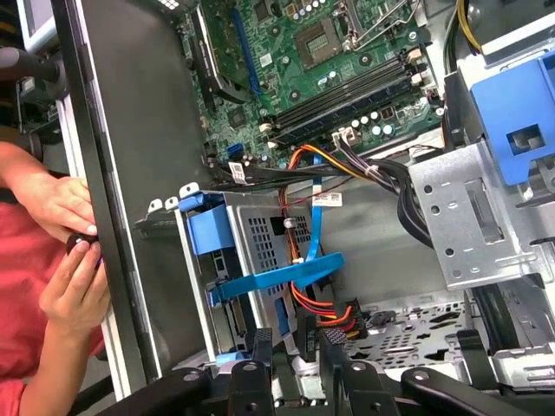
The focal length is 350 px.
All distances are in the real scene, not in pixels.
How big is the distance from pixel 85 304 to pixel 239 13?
1.377 feet

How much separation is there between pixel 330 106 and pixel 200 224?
17.9cm

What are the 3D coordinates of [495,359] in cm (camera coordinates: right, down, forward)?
(9.3, 6.2, 14.4)

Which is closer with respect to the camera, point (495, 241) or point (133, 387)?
point (495, 241)

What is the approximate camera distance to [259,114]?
372 mm

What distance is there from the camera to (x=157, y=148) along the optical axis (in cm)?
32.2

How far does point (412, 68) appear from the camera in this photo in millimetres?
286

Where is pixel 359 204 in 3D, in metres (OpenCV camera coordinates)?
(0.083, -0.008, 0.341)

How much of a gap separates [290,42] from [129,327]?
0.998ft

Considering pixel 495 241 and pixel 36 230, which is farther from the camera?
pixel 36 230

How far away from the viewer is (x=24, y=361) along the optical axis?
2.042ft

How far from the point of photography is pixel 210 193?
23.1 cm

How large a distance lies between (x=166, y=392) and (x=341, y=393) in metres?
0.05

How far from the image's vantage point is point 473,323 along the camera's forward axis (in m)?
0.21

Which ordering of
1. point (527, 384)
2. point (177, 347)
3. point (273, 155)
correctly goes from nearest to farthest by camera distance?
point (527, 384)
point (177, 347)
point (273, 155)

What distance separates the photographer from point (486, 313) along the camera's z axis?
0.542ft

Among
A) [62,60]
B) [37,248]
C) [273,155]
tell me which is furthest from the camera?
[37,248]

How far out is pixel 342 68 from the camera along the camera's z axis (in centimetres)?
32.8

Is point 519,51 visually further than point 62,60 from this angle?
No

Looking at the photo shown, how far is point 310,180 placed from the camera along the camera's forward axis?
324mm

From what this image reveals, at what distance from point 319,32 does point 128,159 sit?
8.62 inches

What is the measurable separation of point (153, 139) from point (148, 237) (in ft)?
0.31

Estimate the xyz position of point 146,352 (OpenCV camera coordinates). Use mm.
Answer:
(-91, 98, 239)
